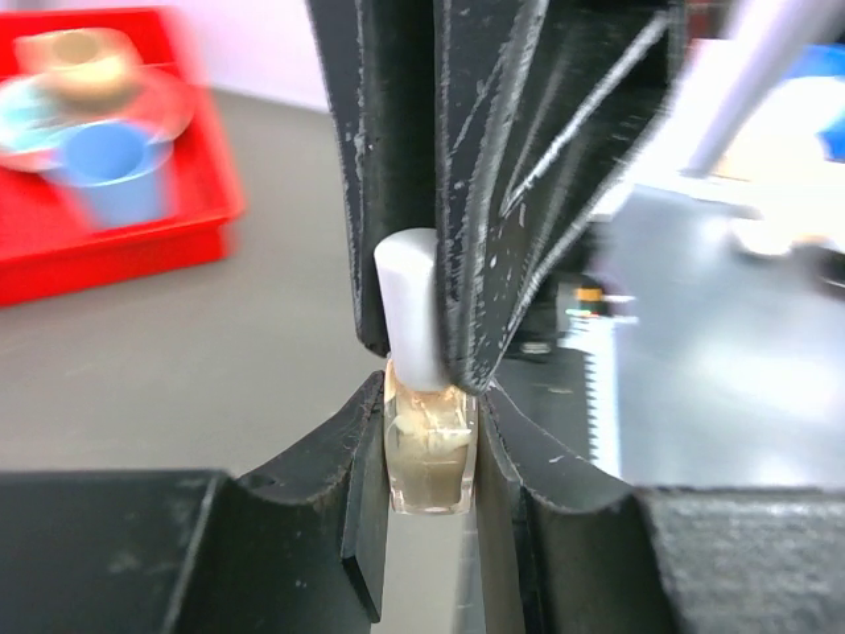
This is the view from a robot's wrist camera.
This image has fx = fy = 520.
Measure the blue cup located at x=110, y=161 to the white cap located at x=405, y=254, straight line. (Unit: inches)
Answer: 20.5 inches.
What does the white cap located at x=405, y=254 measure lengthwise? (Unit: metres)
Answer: 0.033 metres.
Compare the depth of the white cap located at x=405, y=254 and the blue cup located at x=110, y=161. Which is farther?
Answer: The blue cup.
